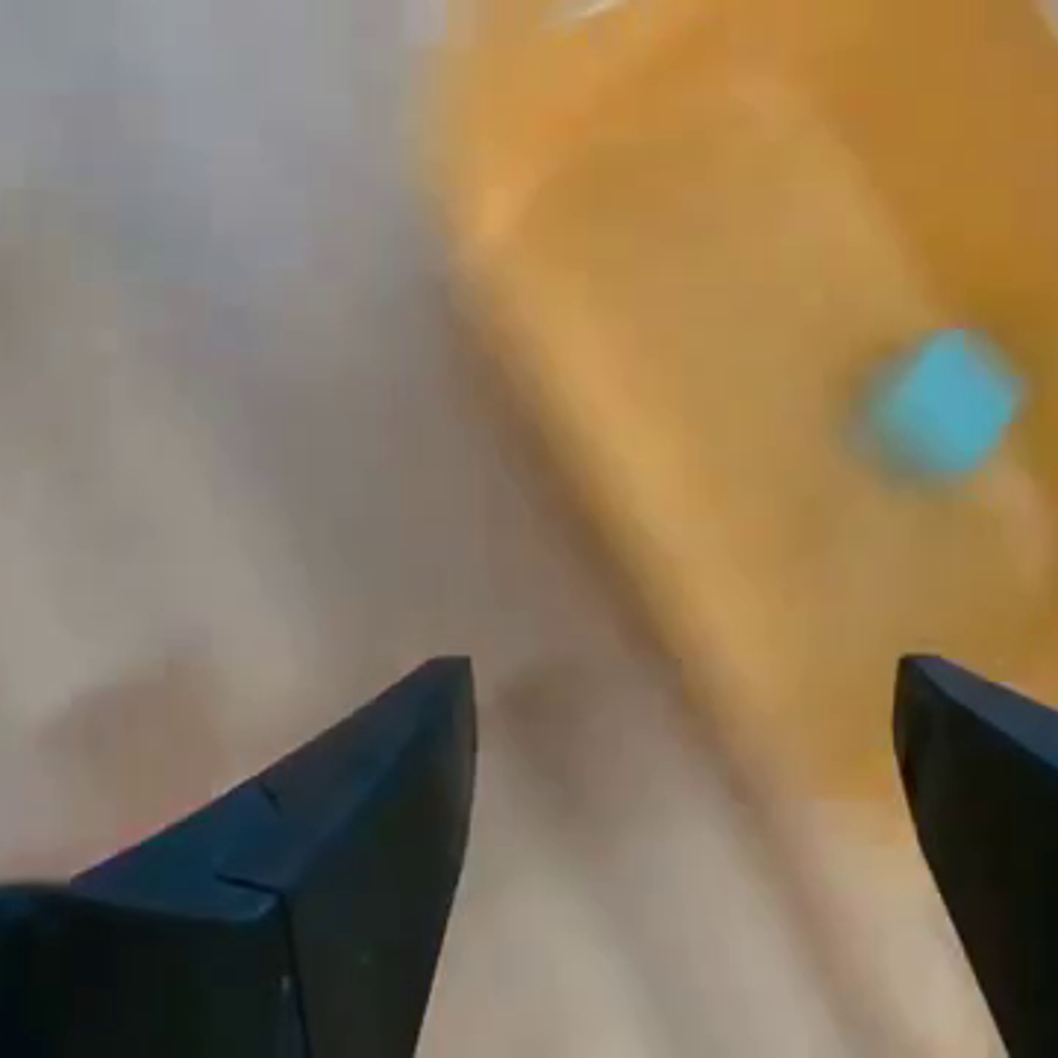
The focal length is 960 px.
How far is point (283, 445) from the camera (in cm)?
23.6
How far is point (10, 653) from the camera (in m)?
0.217
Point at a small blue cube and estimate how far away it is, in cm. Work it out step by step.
Pixel: (950, 395)
Edge pixels: (882, 456), (1003, 363)
Size in pixels = √((1003 − 882)² + (456 − 363)²) = 153 px
Actual size ≈ 3.9 cm
Depth = focal length × actual size / size in pixels = 960 × 3.9 / 153 = 24.5 cm
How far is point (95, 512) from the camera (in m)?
0.224
